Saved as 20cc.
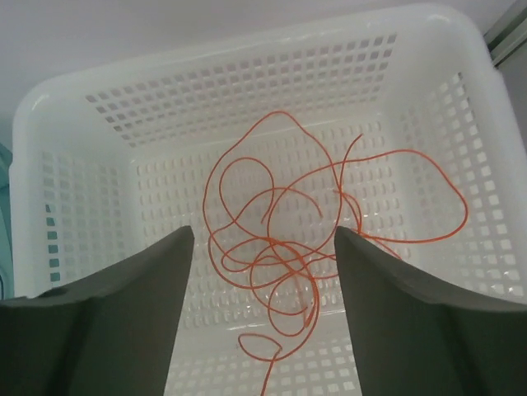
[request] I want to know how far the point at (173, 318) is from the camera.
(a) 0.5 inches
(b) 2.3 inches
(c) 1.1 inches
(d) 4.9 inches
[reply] (d)
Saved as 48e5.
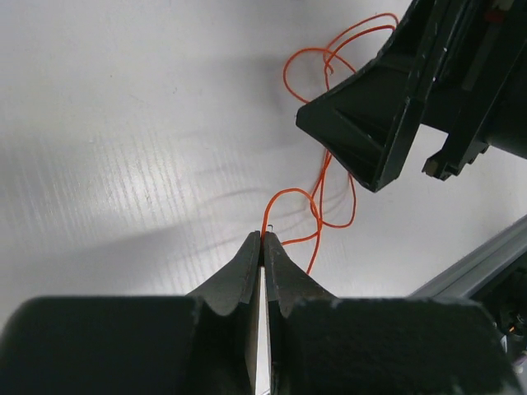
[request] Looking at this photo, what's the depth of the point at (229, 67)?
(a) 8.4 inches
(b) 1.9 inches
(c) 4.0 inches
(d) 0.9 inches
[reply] (a)
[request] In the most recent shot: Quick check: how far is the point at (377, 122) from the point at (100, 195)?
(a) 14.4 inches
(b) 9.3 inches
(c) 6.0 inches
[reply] (c)
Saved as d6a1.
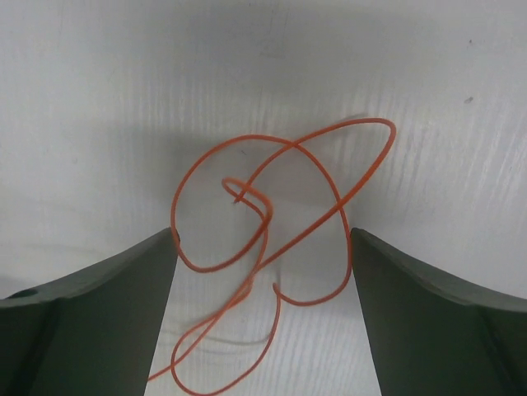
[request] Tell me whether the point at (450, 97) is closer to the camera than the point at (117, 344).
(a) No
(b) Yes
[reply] (a)
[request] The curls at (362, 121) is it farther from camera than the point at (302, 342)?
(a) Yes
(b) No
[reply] (b)
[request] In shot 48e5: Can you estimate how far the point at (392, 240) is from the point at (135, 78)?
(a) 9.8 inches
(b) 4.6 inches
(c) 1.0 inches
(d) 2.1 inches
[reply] (a)
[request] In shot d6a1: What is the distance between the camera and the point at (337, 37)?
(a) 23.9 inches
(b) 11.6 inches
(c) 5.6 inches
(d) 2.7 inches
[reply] (c)
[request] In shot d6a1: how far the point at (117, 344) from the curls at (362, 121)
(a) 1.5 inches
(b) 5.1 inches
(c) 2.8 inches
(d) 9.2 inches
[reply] (b)
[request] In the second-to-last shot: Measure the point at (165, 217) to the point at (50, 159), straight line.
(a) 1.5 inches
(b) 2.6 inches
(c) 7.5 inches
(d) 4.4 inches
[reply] (b)
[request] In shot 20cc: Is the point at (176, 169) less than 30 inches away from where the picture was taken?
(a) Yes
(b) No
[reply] (a)
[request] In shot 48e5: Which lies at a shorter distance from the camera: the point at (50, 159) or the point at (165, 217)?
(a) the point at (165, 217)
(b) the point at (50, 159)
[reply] (b)
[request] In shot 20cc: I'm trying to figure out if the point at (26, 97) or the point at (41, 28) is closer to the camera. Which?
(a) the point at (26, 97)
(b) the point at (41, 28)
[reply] (b)
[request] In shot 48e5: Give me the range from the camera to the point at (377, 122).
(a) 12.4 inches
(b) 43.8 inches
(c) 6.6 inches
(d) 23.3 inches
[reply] (c)
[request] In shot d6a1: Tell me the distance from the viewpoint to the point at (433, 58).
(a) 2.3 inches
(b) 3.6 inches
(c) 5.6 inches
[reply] (c)
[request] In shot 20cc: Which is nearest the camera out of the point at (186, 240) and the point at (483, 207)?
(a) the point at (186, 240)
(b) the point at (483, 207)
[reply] (a)
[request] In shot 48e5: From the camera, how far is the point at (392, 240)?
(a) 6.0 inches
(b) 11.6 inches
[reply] (b)
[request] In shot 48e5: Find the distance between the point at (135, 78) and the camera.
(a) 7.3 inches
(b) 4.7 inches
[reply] (a)
